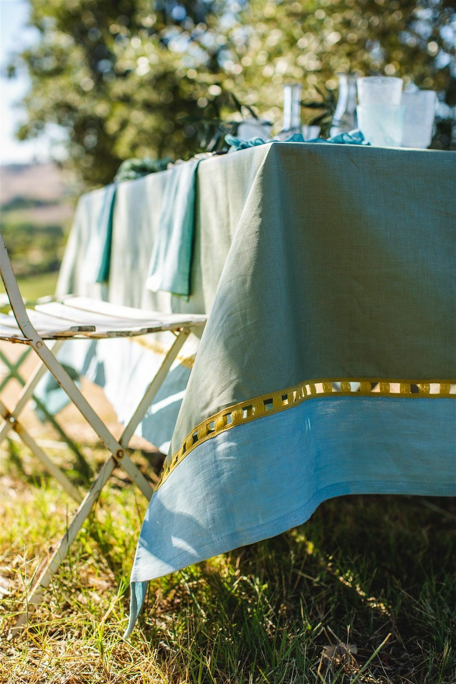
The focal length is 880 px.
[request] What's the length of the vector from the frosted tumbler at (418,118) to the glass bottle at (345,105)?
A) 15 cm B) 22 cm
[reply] A
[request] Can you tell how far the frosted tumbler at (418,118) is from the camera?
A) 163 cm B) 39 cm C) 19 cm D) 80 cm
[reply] A
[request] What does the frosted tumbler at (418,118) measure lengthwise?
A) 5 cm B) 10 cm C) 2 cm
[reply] B
